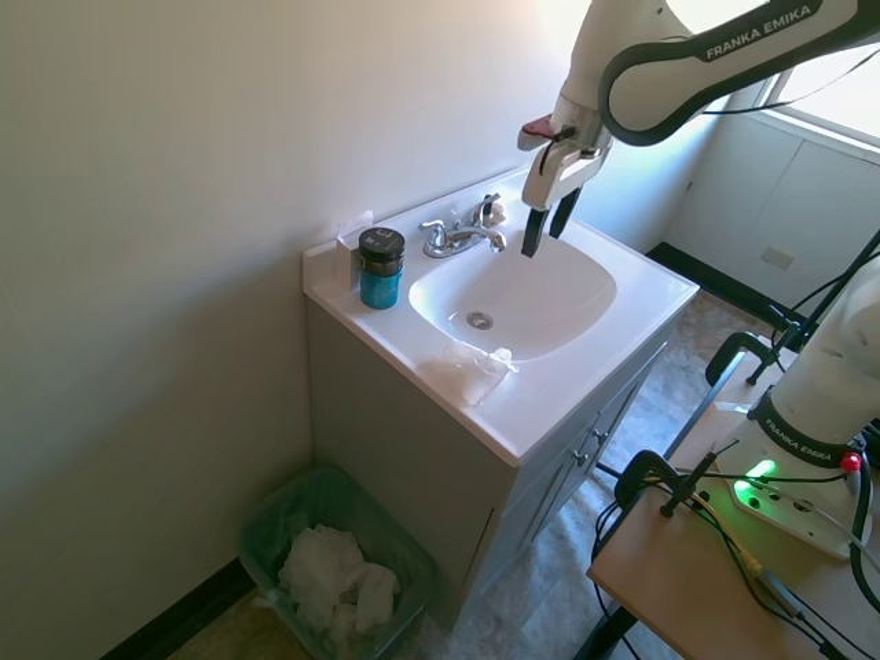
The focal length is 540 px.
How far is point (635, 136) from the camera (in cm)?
56.6
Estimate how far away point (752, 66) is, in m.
0.494
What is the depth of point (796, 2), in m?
0.462
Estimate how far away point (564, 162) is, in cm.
67.3
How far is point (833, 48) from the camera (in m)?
0.471
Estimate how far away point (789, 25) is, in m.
0.470
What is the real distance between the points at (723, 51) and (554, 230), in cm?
37.8
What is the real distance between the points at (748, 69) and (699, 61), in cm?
4.4
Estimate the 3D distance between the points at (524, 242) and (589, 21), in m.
0.287
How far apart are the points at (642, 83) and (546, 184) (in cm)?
16.9
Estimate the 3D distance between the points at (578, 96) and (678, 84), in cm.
15.8
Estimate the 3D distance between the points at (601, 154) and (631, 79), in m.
0.252
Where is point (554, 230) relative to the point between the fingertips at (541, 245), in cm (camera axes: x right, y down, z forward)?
2.5, -2.7, 1.9
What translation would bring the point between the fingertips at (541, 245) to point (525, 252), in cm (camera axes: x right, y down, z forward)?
-2.9, 1.6, -3.6
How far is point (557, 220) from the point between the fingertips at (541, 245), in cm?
4.9
